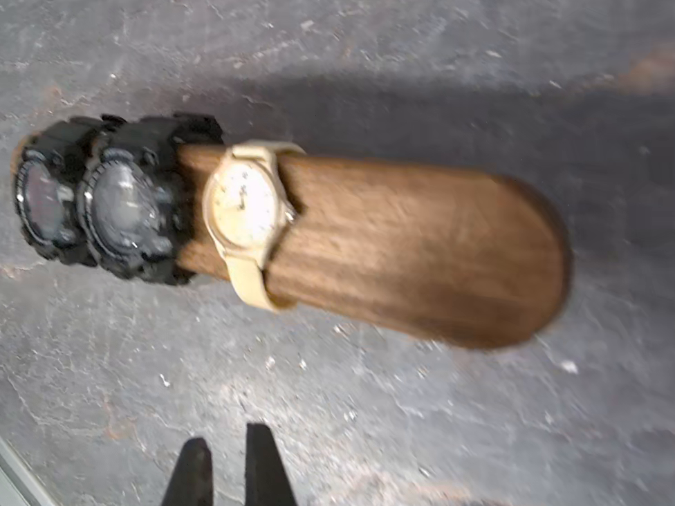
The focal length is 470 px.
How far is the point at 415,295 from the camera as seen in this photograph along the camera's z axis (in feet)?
0.504

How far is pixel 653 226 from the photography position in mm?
210

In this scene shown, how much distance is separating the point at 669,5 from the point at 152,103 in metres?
0.269

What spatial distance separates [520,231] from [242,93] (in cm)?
19.1

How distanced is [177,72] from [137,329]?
16.5 centimetres

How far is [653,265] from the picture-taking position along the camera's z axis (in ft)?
0.689

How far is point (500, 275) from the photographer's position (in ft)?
0.474

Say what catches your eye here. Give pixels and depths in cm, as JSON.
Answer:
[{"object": "beige watch", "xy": [245, 207], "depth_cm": 16.6}]

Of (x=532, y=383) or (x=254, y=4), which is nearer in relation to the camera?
(x=532, y=383)

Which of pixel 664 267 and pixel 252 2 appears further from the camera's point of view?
pixel 252 2

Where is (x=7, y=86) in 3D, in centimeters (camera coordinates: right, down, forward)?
(-30.7, -14.6, 36.5)

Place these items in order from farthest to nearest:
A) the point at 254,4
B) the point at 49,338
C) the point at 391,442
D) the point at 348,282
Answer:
the point at 49,338
the point at 254,4
the point at 391,442
the point at 348,282

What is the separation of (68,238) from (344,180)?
12.8 cm

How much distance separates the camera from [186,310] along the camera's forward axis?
0.280m

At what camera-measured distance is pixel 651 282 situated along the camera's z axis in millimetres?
210

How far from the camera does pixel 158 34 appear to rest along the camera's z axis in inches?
11.89

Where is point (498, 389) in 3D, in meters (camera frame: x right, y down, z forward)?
(0.063, 0.052, 0.224)

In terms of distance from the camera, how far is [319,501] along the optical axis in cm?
24.5
